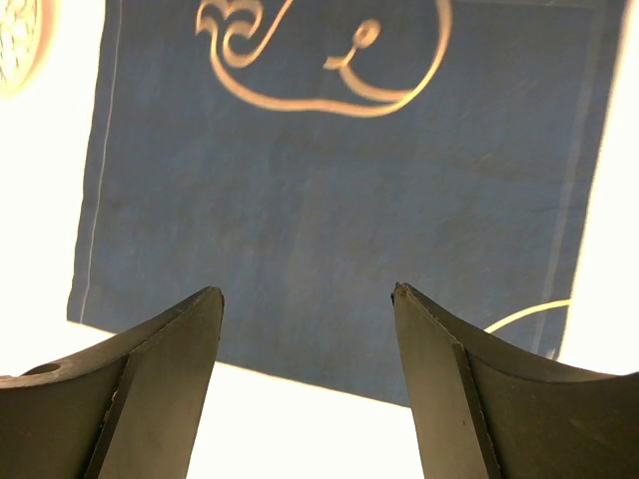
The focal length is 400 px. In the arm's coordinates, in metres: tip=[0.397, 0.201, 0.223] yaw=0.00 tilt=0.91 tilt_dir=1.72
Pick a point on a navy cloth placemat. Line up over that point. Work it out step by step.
Navy cloth placemat: pixel (329, 200)
Where the gripper would land: (359, 270)
Error right in the picture ≈ -0.025 m
Error up in the picture ≈ 0.061 m
Picture right, in the arm's axes = (cos(yaw), sin(yaw)) = (cos(0.00), sin(0.00)) = (1.000, 0.000)
Picture up, in the arm's axes = (-sin(yaw), cos(yaw)) = (0.000, 1.000)
Move = error right × picture right + error up × picture up = -0.025 × (1.000, 0.000) + 0.061 × (0.000, 1.000) = (-0.025, 0.061) m
Goal = tip + move = (0.397, 0.201) + (-0.025, 0.061) = (0.372, 0.262) m
Length of the move = √((-0.025)² + 0.061²) = 0.066 m
Lined up to begin with (within 0.02 m)? 0.066 ≥ 0.02, so no
